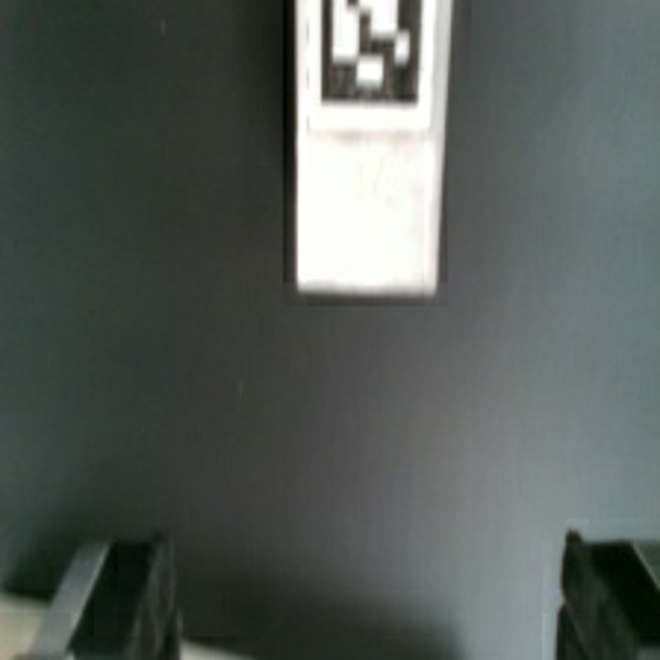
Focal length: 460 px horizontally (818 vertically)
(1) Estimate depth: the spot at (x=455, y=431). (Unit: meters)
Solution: Approximately 0.138 meters.
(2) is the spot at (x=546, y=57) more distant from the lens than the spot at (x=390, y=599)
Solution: No.
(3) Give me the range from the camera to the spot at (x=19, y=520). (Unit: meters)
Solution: The spot at (x=19, y=520) sits about 0.147 meters away.
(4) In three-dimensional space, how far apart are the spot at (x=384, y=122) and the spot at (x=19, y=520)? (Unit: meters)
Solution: They're about 0.135 meters apart.
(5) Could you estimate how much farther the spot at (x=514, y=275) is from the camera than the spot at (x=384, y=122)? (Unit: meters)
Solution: It's 0.035 meters farther away.
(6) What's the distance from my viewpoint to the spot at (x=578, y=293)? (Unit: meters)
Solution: It's roughly 0.130 meters from the lens.
